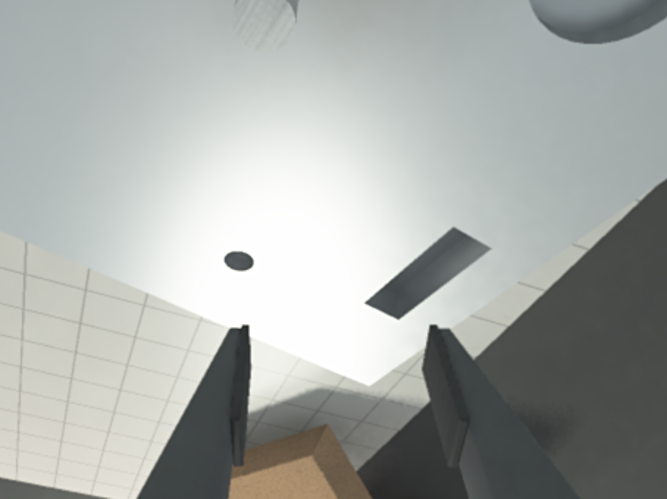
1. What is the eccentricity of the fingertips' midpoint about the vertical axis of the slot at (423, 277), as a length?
Approximately 0.06 m
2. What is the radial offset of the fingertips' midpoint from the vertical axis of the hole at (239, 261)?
Approximately 0.06 m
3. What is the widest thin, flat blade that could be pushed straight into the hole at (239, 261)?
Approximately 0.01 m
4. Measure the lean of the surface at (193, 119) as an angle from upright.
Approximately 90 degrees
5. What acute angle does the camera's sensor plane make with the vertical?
Approximately 45 degrees
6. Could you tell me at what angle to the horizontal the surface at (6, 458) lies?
Approximately 0 degrees
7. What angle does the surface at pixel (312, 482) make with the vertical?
Approximately 60 degrees
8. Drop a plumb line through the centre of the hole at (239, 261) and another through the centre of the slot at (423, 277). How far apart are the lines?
Approximately 0.06 m
